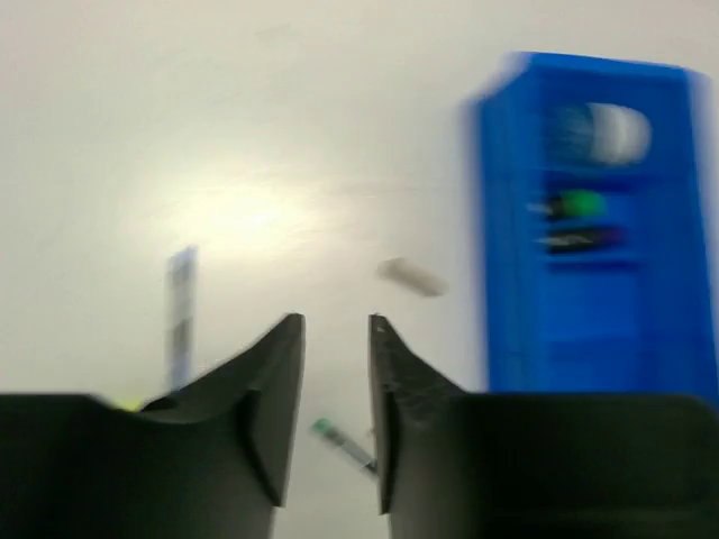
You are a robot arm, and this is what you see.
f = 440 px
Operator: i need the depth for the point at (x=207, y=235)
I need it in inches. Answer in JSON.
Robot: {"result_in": 14.4}
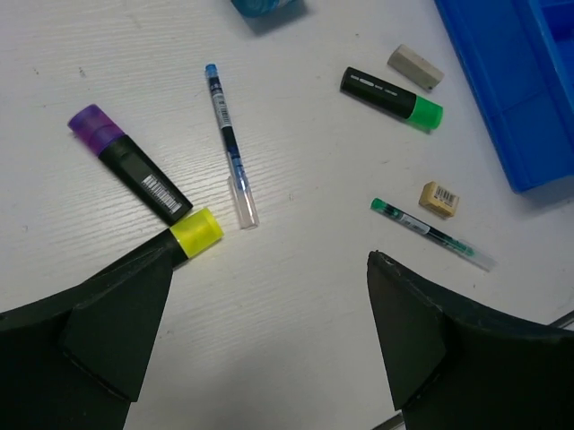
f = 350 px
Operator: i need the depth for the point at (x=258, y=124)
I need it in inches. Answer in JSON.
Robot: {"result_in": 12.0}
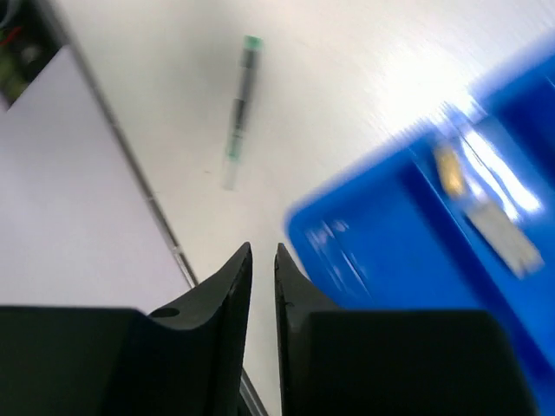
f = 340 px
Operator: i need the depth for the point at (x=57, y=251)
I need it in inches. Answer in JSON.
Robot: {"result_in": 15.9}
